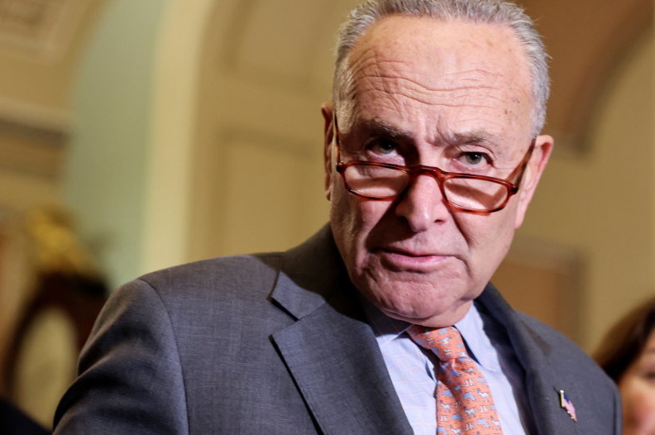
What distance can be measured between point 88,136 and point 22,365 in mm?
1449

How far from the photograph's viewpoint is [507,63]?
1593mm

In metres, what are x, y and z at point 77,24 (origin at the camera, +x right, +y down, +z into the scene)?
(-1.51, -1.17, 7.58)

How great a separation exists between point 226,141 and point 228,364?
5.56 m

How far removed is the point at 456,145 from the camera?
154 cm

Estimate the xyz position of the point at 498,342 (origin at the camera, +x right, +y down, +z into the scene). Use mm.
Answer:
(245, 180, 1804)

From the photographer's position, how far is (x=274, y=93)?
23.6 ft

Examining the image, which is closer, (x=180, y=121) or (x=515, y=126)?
(x=515, y=126)

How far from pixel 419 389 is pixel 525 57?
451 mm

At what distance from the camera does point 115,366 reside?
4.79 feet

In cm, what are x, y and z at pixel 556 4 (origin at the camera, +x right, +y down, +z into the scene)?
(133, -123, 731)

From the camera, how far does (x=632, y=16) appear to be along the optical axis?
7.41 meters

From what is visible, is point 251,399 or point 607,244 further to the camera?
point 607,244

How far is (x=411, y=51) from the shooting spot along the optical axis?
1.56 metres

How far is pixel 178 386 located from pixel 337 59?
50cm

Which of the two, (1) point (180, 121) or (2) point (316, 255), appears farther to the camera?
(1) point (180, 121)

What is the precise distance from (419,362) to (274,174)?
18.2ft

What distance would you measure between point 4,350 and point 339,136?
20.4 feet

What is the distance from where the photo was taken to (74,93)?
25.7 feet

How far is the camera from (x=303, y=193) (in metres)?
7.24

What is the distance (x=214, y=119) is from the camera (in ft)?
22.8
